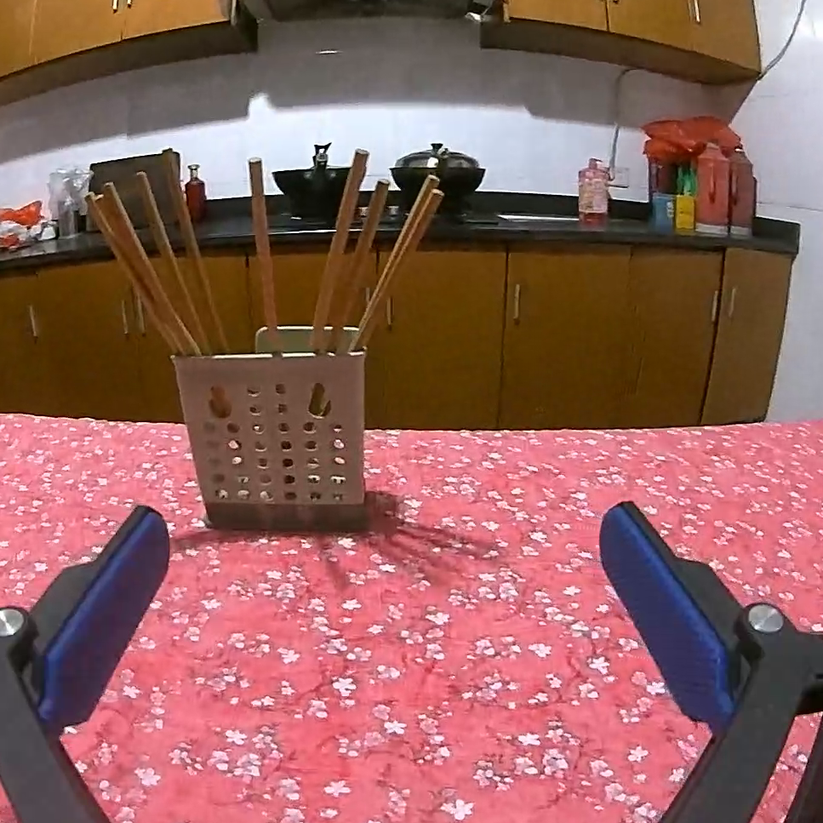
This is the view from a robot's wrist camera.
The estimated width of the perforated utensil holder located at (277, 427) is 12.7 centimetres.
